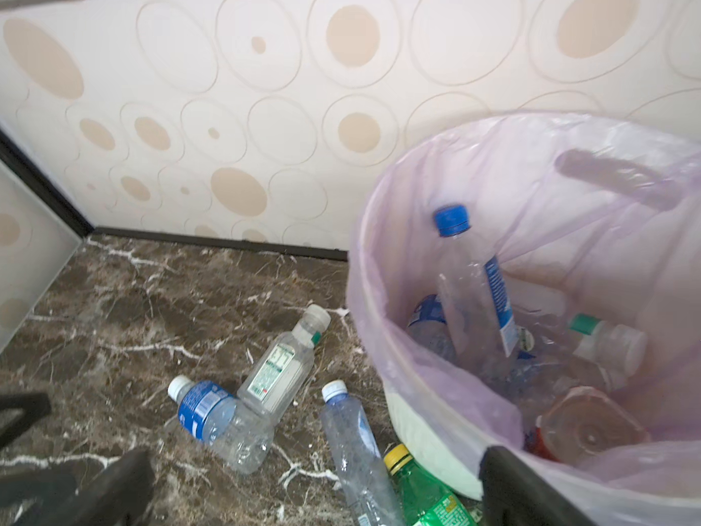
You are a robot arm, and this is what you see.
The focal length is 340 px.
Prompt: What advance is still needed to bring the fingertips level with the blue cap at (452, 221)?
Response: 25 cm in the pointing direction.

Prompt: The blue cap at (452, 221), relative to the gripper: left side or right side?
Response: From what I can see, right.

